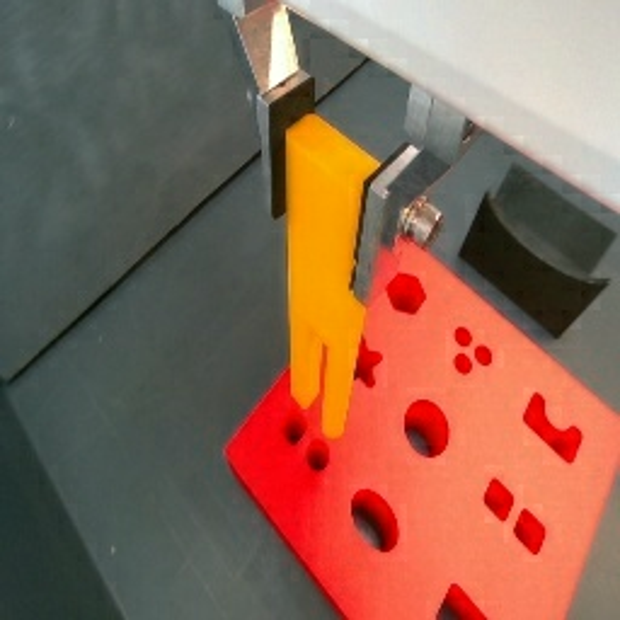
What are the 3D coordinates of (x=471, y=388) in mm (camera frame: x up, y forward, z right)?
(-47, 310, 138)

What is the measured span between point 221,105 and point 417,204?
392 mm

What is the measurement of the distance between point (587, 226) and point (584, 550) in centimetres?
26.7

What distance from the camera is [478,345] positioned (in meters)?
0.33

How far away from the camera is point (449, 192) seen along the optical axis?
0.46m

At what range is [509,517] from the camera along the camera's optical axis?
0.891ft

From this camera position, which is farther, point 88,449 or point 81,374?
point 81,374

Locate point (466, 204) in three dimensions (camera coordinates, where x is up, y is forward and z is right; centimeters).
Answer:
(9.8, 45.5, 19.7)

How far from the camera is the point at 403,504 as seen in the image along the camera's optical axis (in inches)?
10.80

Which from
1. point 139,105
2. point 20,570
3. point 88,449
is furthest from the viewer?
point 139,105

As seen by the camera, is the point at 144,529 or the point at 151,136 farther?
the point at 151,136

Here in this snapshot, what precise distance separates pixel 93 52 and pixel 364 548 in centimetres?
41.5

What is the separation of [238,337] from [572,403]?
0.30m

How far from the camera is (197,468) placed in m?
0.33

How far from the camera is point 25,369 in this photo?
0.36 metres

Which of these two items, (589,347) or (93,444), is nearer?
(93,444)

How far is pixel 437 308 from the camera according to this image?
340 mm

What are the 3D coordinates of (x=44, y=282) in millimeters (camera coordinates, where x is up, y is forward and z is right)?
(22, 364, -250)

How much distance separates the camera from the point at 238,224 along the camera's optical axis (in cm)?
43.9

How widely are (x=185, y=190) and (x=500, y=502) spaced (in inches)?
15.10

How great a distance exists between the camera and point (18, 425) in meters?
0.34

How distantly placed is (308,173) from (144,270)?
32.9cm

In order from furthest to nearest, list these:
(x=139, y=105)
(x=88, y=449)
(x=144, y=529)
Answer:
(x=139, y=105)
(x=88, y=449)
(x=144, y=529)
